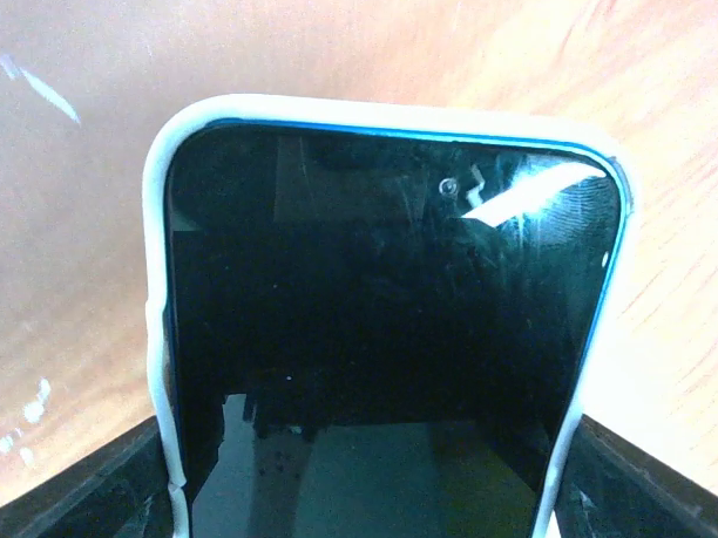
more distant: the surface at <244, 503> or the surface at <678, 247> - The surface at <678, 247>
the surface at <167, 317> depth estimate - 7.5 cm
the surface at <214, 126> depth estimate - 6.5 cm
